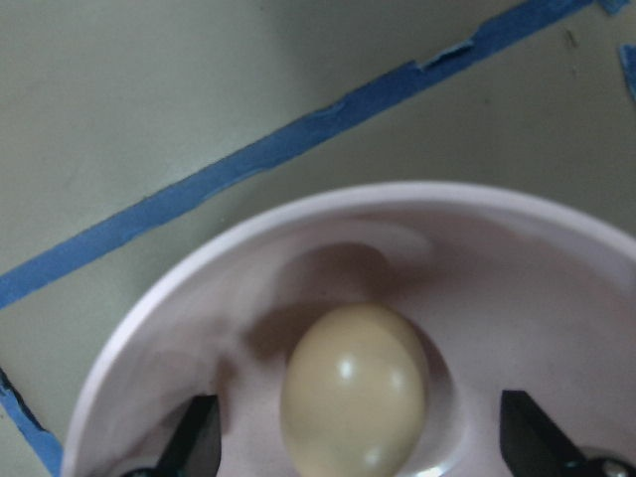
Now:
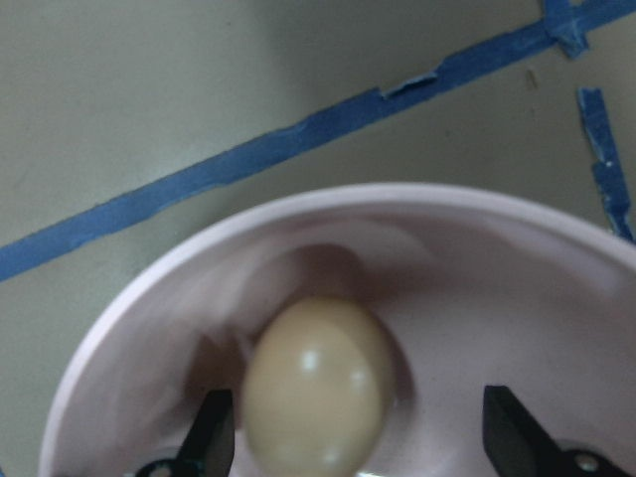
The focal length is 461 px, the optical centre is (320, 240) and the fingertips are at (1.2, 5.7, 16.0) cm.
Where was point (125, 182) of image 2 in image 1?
[171, 173]
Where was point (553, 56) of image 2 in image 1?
[591, 13]
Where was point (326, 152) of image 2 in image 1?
[365, 129]
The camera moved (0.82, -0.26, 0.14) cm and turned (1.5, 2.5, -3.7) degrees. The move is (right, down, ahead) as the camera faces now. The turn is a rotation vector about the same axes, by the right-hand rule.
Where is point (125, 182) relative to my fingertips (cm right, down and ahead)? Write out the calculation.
In image 1: (171, 173)
Lens distortion: small
Without the rotation = (171, 173) rotated by (-1.5, -2.5, 3.7) degrees = (153, 174)
Disparity in x = 153 - 125 = 28 px
Pixels from centre = 153 - 320 = -167 px
Depth = (focal length × move right - pixels from centre × move ahead) / disparity = (461 × 0.82 - (-167) × 0.14) / 28 = (378.02 - (-23.38)) / 28 = 401.4 / 28 = 14.3 cm
Right of the camera = (x - centre x) × depth / focal length = (125 - 320) × 14.3 / 461 = -6.0 cm
Down from the camera = (y - centre y) × depth / focal length = (182 - 240) × 14.3 / 461 = -1.8 cm
Offset = (right, down, depth) - fingertips = (-6.0, -1.8, 14.3) - (1.2, 5.7, 16.0) = (-7.2, -7.5, -1.7) cm
Would the fingertips close on that exact spot? no
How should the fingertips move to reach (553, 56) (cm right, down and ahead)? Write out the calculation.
In image 1: (591, 13)
Lens distortion: small
Without the rotation = (591, 13) rotated by (-1.5, -2.5, 3.7) degrees = (575, 50)
Disparity in x = 575 - 553 = 22 px
Pixels from centre = 575 - 320 = 255 px
Depth = (focal length × move right - pixels from centre × move ahead) / disparity = (461 × 0.82 - 255 × 0.14) / 22 = (378.02 - 35.7) / 22 = 342.32 / 22 = 15.6 cm
Right of the camera = (x - centre x) × depth / focal length = (553 - 320) × 15.6 / 461 = 7.9 cm
Down from the camera = (y - centre y) × depth / focal length = (56 - 240) × 15.6 / 461 = -6.2 cm
Offset = (right, down, depth) - fingertips = (7.9, -6.2, 15.6) - (1.2, 5.7, 16.0) = (6.7, -11.9, -0.4) cm
Would the fingertips close on that exact spot? no
